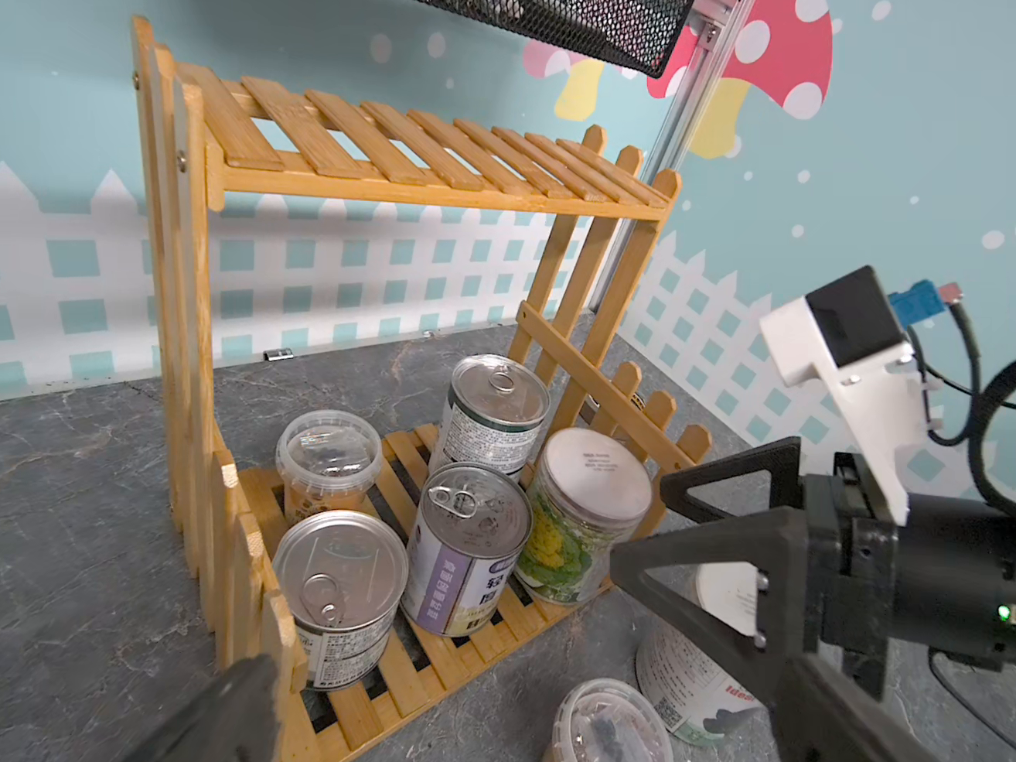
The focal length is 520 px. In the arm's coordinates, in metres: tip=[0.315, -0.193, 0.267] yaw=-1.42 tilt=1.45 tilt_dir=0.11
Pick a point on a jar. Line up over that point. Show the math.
Jar: pixel (591, 486)
Spot straight below the gripper: below the image
Gap right in the image ≈ 0.094 m
Gap up in the image ≈ 0.217 m
Image right, in the arm's axes = (cos(yaw), sin(yaw)) = (cos(-1.42), sin(-1.42)) = (0.150, -0.989)
Image up, in the arm's axes = (-sin(yaw), cos(yaw)) = (0.989, 0.150)
Move = gap right × image right + gap up × image up = 0.094 × (0.150, -0.989) + 0.217 × (0.989, 0.150) = (0.229, -0.060) m
Target = tip + move = (0.315, -0.193) + (0.229, -0.060) = (0.544, -0.253) m
Length of the move = √(0.229² + (-0.060)²) = 0.237 m
Lined up before the move (within 0.02 m)? 0.237 ≥ 0.02, so no
